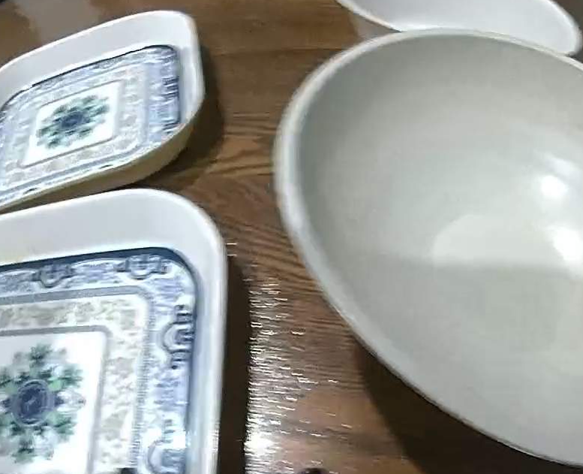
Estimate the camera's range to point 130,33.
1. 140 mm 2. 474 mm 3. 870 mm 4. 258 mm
4. 258 mm
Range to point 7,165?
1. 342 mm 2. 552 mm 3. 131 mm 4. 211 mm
4. 211 mm
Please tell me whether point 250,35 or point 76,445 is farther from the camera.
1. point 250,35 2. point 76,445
1. point 250,35
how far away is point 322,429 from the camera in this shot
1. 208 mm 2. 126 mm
2. 126 mm
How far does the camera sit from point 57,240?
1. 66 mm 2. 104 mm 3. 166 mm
3. 166 mm
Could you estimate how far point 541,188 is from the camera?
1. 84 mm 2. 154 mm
2. 154 mm
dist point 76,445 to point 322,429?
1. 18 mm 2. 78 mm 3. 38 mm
2. 78 mm
